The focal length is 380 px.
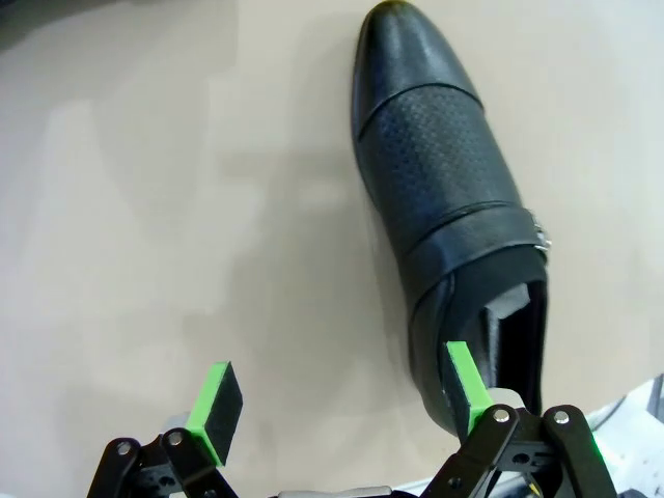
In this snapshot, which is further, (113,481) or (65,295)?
(65,295)

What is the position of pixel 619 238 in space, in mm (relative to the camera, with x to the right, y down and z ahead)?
(270, -16, 287)

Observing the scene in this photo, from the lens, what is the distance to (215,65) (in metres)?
0.205

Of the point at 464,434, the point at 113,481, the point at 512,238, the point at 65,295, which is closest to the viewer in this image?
the point at 113,481

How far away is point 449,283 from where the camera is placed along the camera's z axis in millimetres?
165

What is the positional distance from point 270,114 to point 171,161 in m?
0.067

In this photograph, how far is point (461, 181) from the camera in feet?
0.572

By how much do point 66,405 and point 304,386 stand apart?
0.185 metres

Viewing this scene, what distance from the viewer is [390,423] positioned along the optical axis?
0.266 m

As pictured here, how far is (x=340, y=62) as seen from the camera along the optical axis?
0.720 feet

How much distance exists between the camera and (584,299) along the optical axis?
287 mm

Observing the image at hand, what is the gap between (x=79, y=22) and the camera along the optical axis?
178mm

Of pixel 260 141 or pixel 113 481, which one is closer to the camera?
pixel 113 481

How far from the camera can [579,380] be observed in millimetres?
303

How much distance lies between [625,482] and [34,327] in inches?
30.53

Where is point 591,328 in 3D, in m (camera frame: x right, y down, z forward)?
(0.242, 0.069, 0.295)

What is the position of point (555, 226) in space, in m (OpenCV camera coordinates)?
(0.177, -0.023, 0.268)

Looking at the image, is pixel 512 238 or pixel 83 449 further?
pixel 83 449

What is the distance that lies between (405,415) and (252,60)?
271 mm

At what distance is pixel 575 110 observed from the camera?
0.258 m

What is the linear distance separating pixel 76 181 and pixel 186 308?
4.38 inches

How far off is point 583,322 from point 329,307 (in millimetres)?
238

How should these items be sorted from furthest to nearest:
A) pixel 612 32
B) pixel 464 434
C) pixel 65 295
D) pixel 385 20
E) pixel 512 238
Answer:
pixel 612 32 → pixel 65 295 → pixel 385 20 → pixel 512 238 → pixel 464 434
